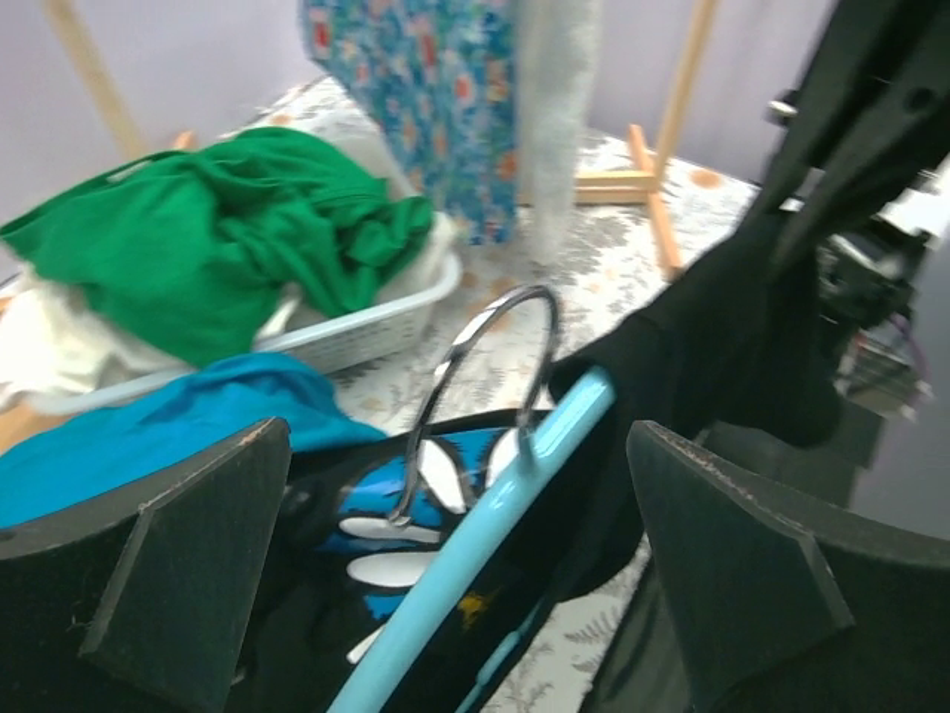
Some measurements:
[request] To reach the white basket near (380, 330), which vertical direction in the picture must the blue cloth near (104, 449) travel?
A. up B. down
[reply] A. up
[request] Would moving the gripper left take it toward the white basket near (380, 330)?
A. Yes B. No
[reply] A. Yes
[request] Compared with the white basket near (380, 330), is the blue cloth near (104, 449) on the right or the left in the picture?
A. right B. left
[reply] B. left
